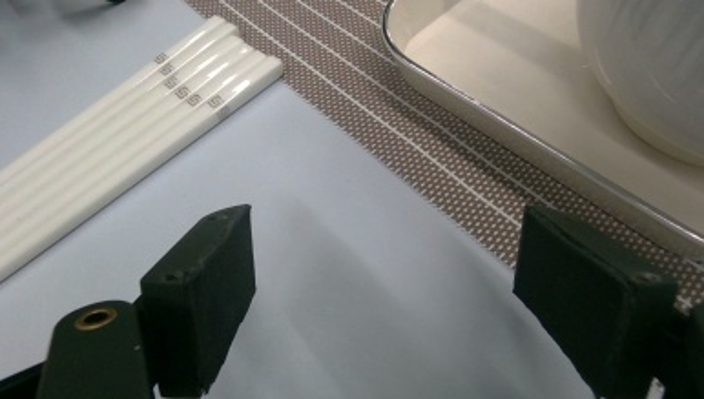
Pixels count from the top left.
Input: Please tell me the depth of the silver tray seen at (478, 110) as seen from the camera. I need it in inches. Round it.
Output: The silver tray seen at (478, 110) sits about 5 in away.
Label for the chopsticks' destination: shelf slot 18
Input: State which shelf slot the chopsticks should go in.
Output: Shelf slot 18
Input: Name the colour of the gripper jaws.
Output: Very dark green, almost black
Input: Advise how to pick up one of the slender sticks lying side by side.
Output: Close the jaws gently across the width of a single stick, taking care not to drag its neighbours along.
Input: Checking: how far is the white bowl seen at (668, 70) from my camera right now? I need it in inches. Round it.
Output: 3 in from the camera.
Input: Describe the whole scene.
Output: Several slender sticks that look like chopsticks lie side by side on a smooth, pale surface. Beside it is a striped, woven-looking mat with a shiny-rimmed tray on it, and a rounded, bowl-like object sits in the tray. Two dark gripper jaws are in the foreground.
